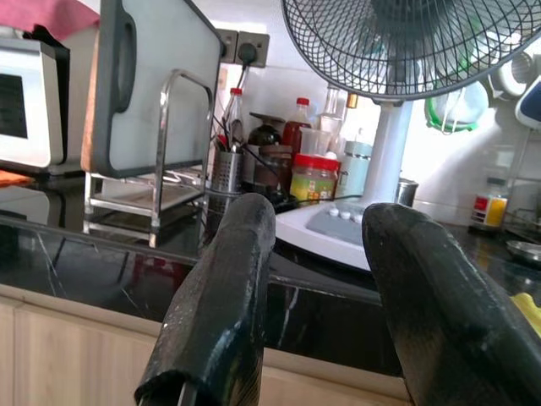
(1) By how much does the camera's distance to the spot at pixel x=466, y=197 exceed its distance to the spot at pixel x=128, y=104 (m)?
Solution: 0.412
(2) What depth does the camera see the spot at pixel x=236, y=58 at (m)?
Solution: 0.884
(3) Depth reading at the spot at pixel x=249, y=157 (m)?
Solution: 0.814
(4) Determine the distance from the spot at pixel x=466, y=197 to the spot at pixel x=485, y=96. [m]
Solution: 0.244
(5) How far back from the lens is the spot at pixel x=290, y=238 (m)?
Solution: 0.442
